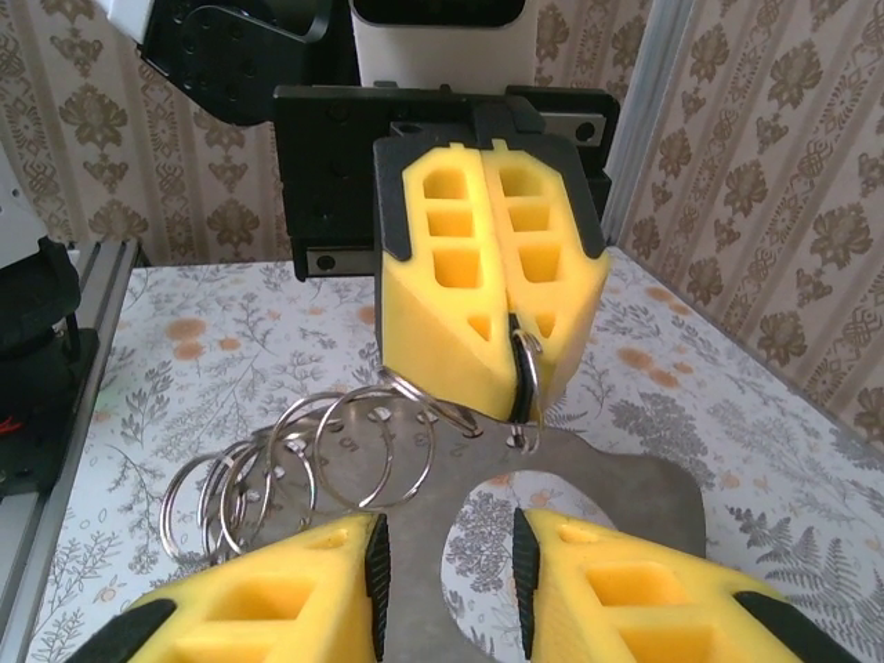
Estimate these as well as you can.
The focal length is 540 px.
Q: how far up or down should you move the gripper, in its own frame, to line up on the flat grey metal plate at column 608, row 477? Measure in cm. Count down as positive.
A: +24.0
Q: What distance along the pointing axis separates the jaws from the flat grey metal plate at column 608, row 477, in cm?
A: 29.9
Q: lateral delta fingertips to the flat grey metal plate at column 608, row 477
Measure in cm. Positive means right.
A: +14.2
